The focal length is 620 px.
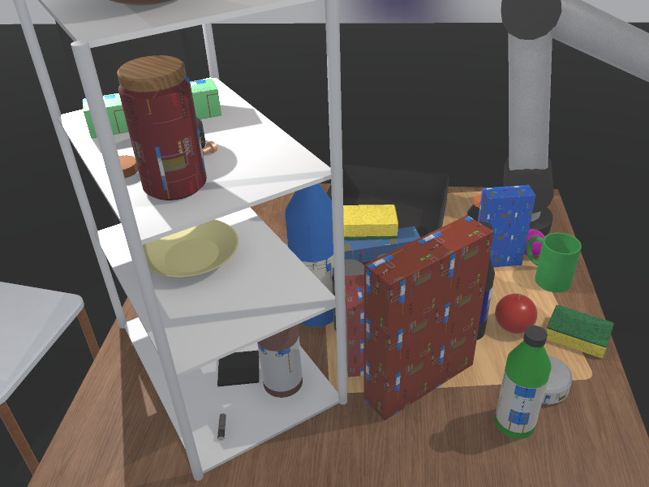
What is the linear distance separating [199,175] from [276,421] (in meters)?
0.453

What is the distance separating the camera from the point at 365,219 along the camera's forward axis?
1.292 meters

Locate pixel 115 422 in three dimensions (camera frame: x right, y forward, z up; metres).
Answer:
(-0.338, 1.005, -0.289)

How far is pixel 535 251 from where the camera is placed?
1274 millimetres

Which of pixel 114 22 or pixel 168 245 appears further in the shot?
pixel 168 245

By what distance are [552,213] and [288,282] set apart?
2.367 feet

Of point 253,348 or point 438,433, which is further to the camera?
point 253,348

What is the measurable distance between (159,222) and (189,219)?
0.033 m

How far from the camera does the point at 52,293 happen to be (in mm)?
1966

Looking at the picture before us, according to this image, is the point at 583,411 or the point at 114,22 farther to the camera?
the point at 583,411

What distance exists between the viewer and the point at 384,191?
4.938 feet

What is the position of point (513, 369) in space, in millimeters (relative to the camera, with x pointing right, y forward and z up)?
(269, 883, -179)

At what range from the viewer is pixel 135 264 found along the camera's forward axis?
0.670 meters

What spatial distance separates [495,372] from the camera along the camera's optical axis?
1059mm

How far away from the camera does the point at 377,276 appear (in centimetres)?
83.4

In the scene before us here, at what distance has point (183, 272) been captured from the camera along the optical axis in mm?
949

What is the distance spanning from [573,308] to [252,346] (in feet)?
1.994
